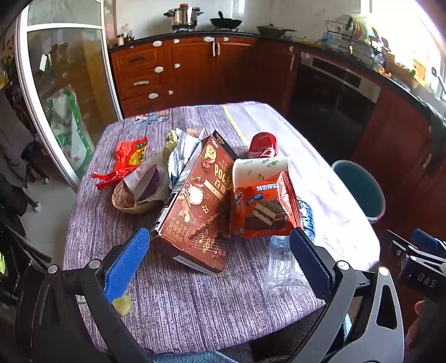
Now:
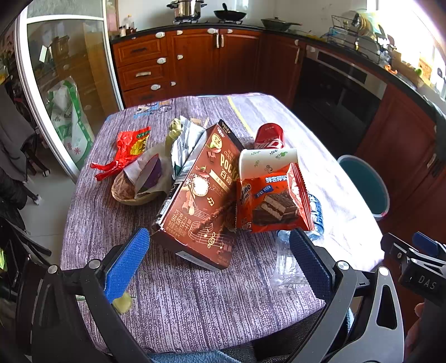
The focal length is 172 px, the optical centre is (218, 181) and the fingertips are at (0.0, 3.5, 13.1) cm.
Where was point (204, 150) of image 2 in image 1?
[199, 161]
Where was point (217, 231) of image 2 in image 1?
[212, 236]
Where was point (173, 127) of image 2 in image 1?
[170, 138]
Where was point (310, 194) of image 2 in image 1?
[301, 200]
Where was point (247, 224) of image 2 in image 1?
[240, 230]
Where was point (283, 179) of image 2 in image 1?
[273, 188]
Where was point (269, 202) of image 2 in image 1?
[260, 209]
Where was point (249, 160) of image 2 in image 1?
[242, 169]
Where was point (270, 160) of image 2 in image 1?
[261, 169]
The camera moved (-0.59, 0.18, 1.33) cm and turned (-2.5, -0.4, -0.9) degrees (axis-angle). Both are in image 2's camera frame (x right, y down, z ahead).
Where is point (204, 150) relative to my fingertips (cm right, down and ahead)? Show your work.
Same point in image 1: (199, 161)
Lens distortion: small
With the camera's turn undone = (199, 161) rotated by (2.5, 0.4, 0.9) degrees = (200, 153)
Shift in x = 200 − 204 = -4 px, too small to triangulate
Depth ≈ 20.7 cm
Right of the camera = (x − centre x) × depth / focal length = (204 − 218) × 20.7 / 172 = -1.7 cm
Down from the camera = (y − centre y) × depth / focal length = (150 − 181) × 20.7 / 172 = -3.7 cm
From the fingertips = (right, down, depth) − fingertips = (-1.7, -3.7, 20.7) − (0.0, 3.5, 13.1) = (-1.7, -7.2, 7.6) cm
Between the fingers? no
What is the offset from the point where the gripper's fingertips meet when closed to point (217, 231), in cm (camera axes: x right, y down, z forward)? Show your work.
Same point in image 1: (212, 236)
Lens distortion: small
With the camera's turn undone = (212, 236) rotated by (2.5, 0.4, 0.9) degrees = (212, 228)
Shift in x = 212 − 217 = -5 px, too small to triangulate
Depth ≈ 19.1 cm
Right of the camera = (x − centre x) × depth / focal length = (217 − 218) × 19.1 / 172 = -0.1 cm
Down from the camera = (y − centre y) × depth / focal length = (231 − 181) × 19.1 / 172 = 5.6 cm
From the fingertips = (right, down, depth) − fingertips = (-0.1, 5.6, 19.1) − (0.0, 3.5, 13.1) = (-0.1, 2.1, 6.0) cm
Between the fingers? no
